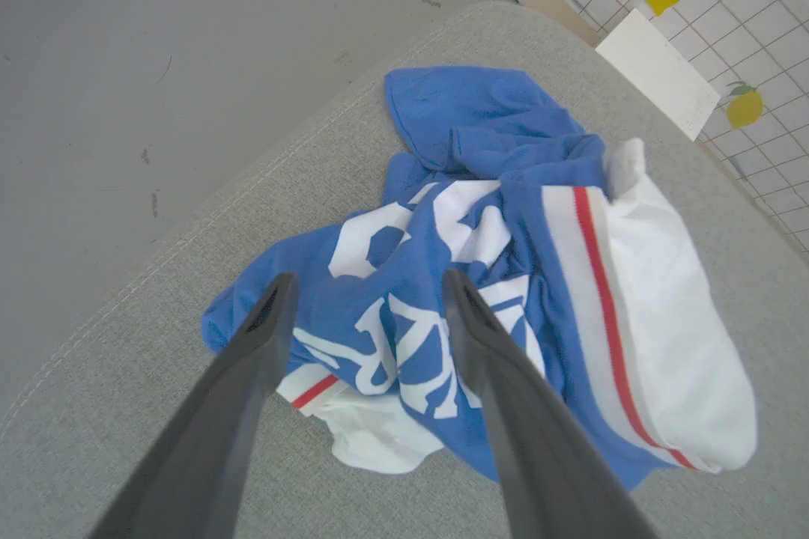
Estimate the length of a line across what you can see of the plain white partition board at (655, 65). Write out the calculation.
Real size ≈ 21.5 cm
Edge pixels: (615, 28), (708, 116)
Size in pixels = √((708 - 615)² + (116 - 28)²) = 128 px
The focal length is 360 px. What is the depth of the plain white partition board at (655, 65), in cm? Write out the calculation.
Depth = focal length × real size / size in pixels = 360 × 21.5 / 128 = 60.5 cm
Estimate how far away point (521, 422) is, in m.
0.063
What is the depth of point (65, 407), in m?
0.181
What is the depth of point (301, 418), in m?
0.180
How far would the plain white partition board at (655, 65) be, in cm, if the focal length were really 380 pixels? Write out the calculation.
Depth = focal length × real size / size in pixels = 380 × 21.5 / 128 = 63.8 cm
